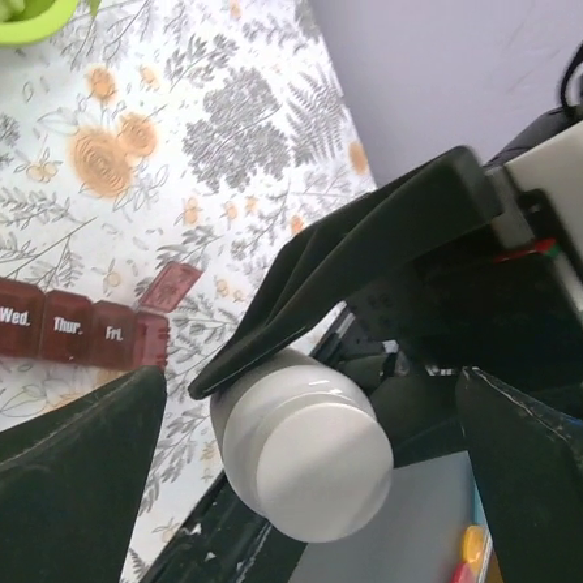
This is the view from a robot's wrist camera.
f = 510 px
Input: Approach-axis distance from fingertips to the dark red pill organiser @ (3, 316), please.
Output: Roughly 8.1 cm ahead of the tips.
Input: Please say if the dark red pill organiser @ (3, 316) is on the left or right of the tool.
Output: Left!
